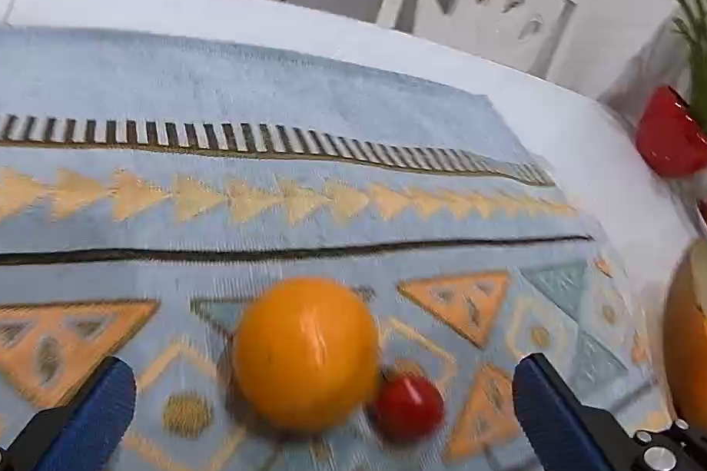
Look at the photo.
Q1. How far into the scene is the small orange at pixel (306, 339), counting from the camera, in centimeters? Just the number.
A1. 14.7

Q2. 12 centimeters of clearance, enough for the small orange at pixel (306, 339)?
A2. Yes

